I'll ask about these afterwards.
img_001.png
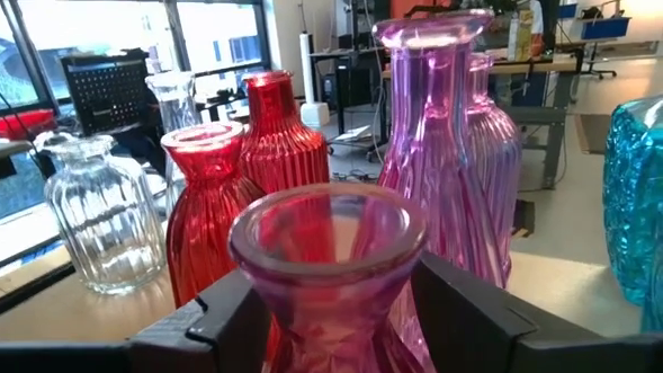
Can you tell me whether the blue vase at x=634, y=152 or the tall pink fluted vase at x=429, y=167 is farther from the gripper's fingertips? the blue vase
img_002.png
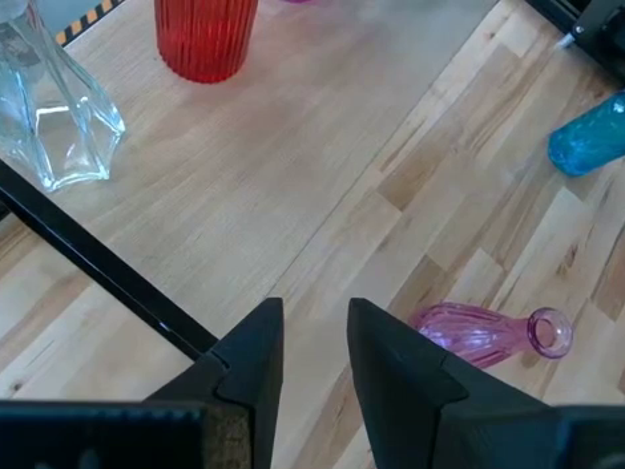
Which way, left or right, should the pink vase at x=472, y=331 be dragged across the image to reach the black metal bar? left
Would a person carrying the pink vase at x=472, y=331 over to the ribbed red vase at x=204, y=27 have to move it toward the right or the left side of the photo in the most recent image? left
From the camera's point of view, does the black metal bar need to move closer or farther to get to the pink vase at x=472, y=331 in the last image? farther
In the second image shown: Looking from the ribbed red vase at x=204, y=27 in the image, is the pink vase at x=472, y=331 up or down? down
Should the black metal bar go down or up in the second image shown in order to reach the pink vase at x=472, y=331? down
